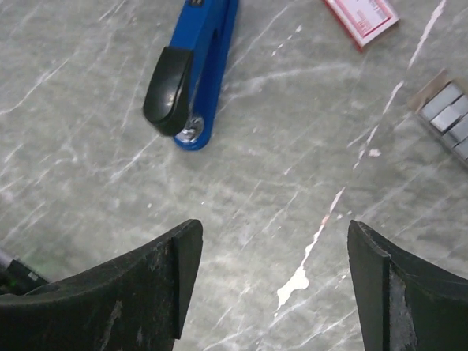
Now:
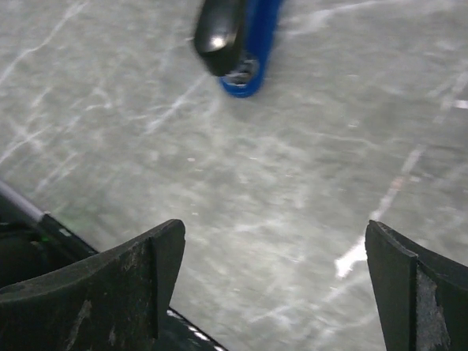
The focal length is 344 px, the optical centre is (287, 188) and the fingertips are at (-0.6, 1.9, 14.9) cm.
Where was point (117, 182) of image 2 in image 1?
[82, 227]
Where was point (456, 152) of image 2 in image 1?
[371, 193]
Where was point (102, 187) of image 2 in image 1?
[69, 233]
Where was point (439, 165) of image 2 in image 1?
[358, 204]
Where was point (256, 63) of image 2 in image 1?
[201, 121]
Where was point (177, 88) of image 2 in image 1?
[136, 143]
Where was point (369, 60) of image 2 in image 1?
[298, 117]
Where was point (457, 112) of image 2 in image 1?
[369, 159]
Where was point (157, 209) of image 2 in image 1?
[119, 250]
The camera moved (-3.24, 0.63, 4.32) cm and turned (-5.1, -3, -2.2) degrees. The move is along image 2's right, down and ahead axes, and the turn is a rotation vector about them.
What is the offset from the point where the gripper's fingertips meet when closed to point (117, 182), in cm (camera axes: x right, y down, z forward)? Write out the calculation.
Match in image 1: (82, 227)
Lens distortion: small
With the camera's turn undone = (82, 227) rotated by (5.1, 3, 2.2) degrees = (106, 188)
Shift in x = 106 - 117 = -11 px
Pixels from centre = 106 - 287 = -181 px
Depth = (focal length * move right - pixels from centre * move ahead) / shift = (344 * (-3.24) - (-181) * 4.32) / (-11) = (-1114.56 - (-781.92)) / (-11) = -332.64 / (-11) = 30.2 cm
Right of the camera ≈ -15.1 cm
Down from the camera ≈ -0.5 cm
Offset = (right, down, depth) - fingertips = (-15.1, -0.5, 30.2) - (-0.6, 1.9, 14.9) = (-14.5, -2.4, 15.3) cm
Between the fingers? no
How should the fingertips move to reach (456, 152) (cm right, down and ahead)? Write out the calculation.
Match in image 1: (371, 193)
Lens distortion: small
With the camera's turn undone = (371, 193) rotated by (5.1, 3, 2.2) degrees = (391, 166)
Shift in x = 391 - 456 = -65 px
Pixels from centre = 391 - 287 = 104 px
Depth = (focal length * move right - pixels from centre * move ahead) / shift = (344 * (-3.24) - 104 * 4.32) / (-65) = (-1114.56 - 449.28) / (-65) = -1563.84 / (-65) = 24.1 cm
Right of the camera = (x - centre x) * depth / focal length = (456 - 287) * 24.1 / 344 = 11.8 cm
Down from the camera = (y - centre y) * depth / focal length = (152 - 188) * 24.1 / 344 = -2.5 cm
Offset = (right, down, depth) - fingertips = (11.8, -2.5, 24.1) - (-0.6, 1.9, 14.9) = (12.4, -4.4, 9.2) cm
Between the fingers? no
